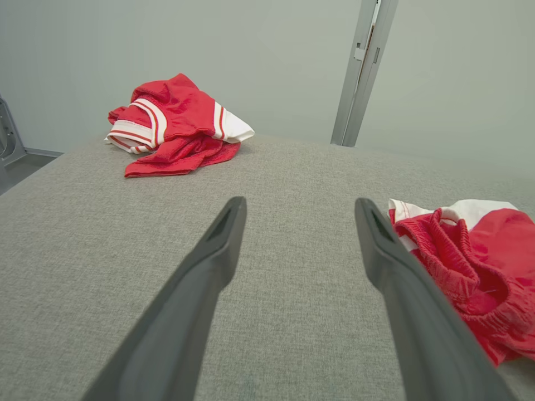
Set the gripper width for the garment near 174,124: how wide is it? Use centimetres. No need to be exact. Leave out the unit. 15
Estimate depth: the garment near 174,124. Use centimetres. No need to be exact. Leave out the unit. 34
